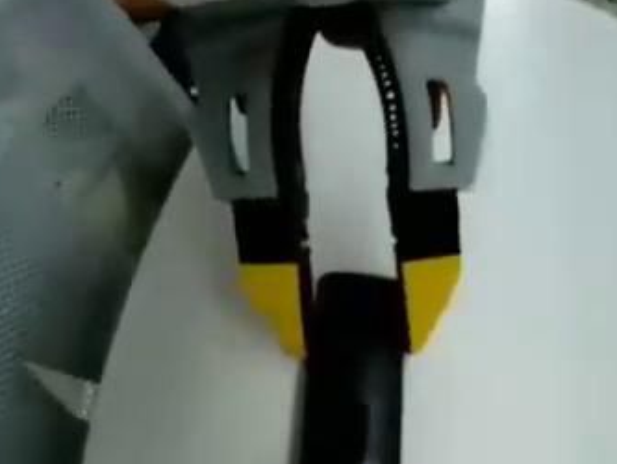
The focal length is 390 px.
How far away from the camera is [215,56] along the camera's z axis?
11.3 centimetres

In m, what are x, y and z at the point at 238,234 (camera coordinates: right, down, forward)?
(-0.025, 0.001, 0.135)

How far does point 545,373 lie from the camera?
148 millimetres

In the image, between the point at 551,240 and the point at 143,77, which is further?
the point at 143,77

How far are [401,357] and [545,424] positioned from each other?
0.253 feet

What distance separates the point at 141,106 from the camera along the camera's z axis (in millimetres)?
221

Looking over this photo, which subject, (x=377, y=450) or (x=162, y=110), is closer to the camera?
(x=377, y=450)

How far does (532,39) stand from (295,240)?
1.210ft

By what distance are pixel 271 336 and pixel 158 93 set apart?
0.172 m

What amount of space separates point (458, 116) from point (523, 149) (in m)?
0.154

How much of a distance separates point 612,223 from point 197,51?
0.246 meters

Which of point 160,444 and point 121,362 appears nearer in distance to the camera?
point 160,444

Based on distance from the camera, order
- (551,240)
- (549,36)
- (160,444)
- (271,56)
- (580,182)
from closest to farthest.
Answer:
1. (271,56)
2. (160,444)
3. (551,240)
4. (580,182)
5. (549,36)

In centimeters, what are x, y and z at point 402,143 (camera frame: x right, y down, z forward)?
(2.9, -2.8, 11.8)

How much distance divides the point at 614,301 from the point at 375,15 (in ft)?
0.623

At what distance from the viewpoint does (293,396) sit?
151 mm

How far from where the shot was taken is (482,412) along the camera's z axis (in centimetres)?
14.2

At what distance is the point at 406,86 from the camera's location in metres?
0.110

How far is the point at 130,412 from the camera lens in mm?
148

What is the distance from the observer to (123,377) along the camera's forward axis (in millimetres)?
157

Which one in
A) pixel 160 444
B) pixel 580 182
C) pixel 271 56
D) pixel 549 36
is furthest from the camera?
pixel 549 36

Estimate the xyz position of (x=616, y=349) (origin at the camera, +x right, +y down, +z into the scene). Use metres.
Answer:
(0.160, 0.056, 0.151)

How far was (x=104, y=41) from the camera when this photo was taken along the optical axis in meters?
0.185
